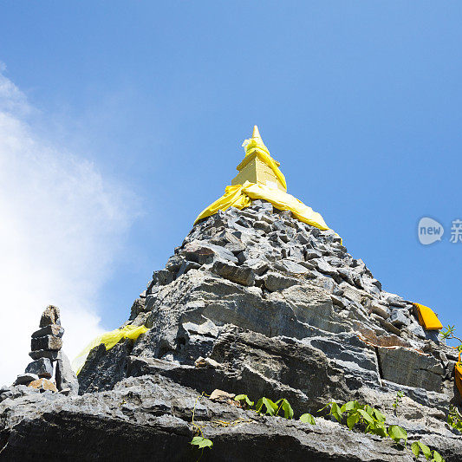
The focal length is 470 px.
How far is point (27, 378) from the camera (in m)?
6.57
